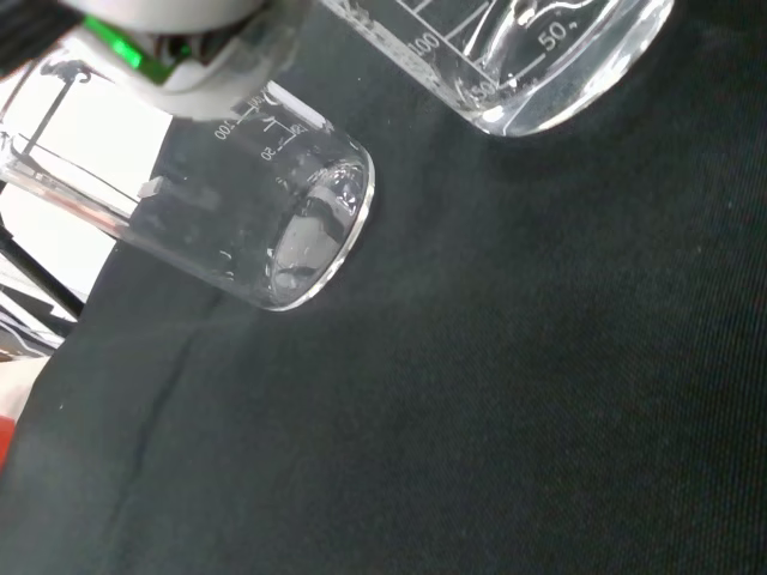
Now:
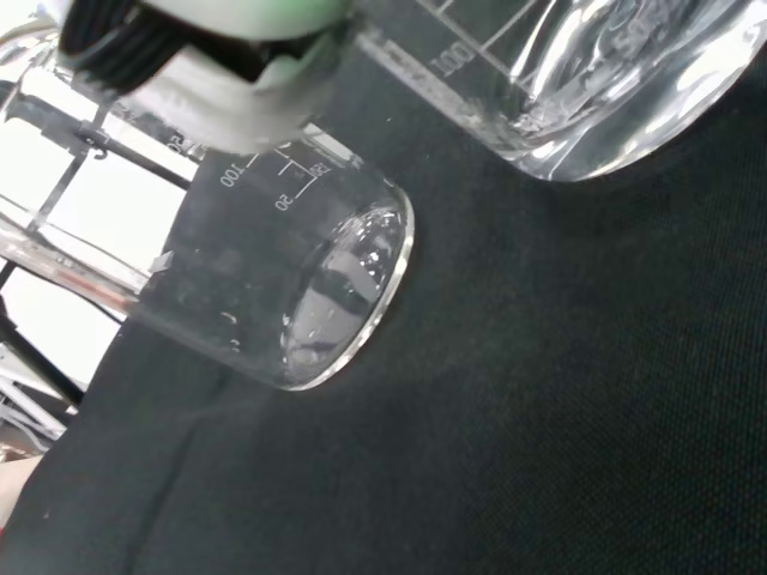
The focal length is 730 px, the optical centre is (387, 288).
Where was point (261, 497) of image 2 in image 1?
[250, 392]
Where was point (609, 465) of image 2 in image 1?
[487, 370]
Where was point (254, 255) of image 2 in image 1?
[244, 203]
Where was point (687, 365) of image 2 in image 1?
[540, 306]
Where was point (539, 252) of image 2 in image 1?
[462, 214]
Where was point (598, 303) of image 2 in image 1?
[495, 258]
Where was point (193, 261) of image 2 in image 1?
[195, 208]
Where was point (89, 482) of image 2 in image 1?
[98, 380]
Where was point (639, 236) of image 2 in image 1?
[526, 210]
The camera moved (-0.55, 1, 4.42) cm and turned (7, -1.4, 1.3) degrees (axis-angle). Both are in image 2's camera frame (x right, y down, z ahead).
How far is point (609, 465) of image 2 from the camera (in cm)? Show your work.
Match in image 1: (487, 370)
Lens distortion: small
With the camera's turn undone = (487, 370) rotated by (-7, 1.4, -1.3) degrees = (511, 460)
Disparity in x = 511 − 609 = -98 px
Pixels from centre = 511 − 387 = 124 px
Depth = (focal length × move right − pixels from centre × move ahead) / disparity = (730 × (-0.55) − 124 × 4.42) / (-98) = (-401.5 − 548.08) / (-98) = -949.58 / (-98) = 9.7 cm
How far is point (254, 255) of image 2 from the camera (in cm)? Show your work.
Match in image 1: (244, 203)
Lens distortion: small
With the camera's turn undone = (244, 203) rotated by (-7, 1.4, -1.3) degrees = (262, 296)
Disparity in y = 296 − 255 = 41 px
Pixels from centre = 296 − 288 = 8 px
Depth = (focal length × move down − pixels from centre × move ahead) / disparity = (730 × 1 − 8 × 4.42) / 41 = (730 − 35.36) / 41 = 694.64 / 41 = 16.9 cm
